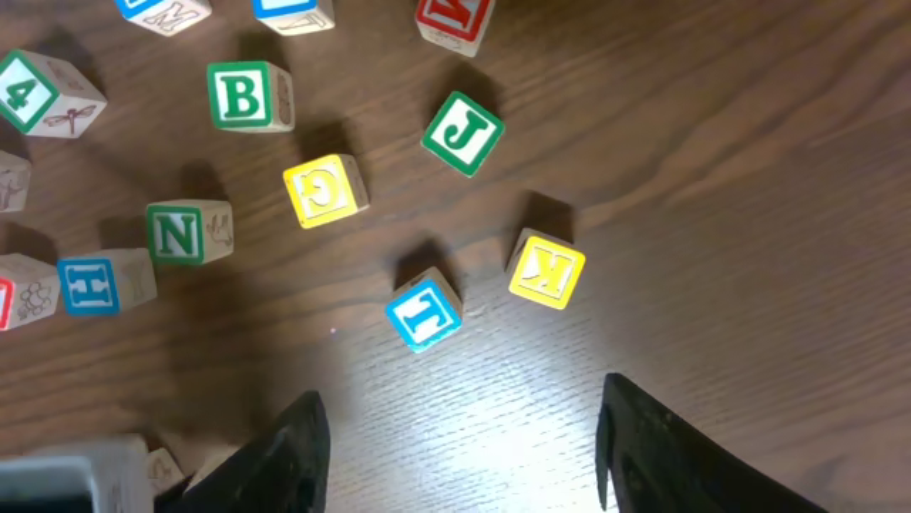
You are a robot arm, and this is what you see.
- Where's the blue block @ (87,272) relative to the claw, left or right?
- For the blue block @ (87,272), it's left.
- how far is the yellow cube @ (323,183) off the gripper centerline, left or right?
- Should be 6.3 cm left.
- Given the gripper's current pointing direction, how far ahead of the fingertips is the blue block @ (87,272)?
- Something like 13.9 cm.
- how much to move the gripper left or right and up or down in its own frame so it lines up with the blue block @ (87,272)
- It's 19.0 cm left and 3.6 cm down.
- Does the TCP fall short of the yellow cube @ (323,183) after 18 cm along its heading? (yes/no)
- No.
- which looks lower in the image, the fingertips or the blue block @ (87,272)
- The fingertips are lower in the image.
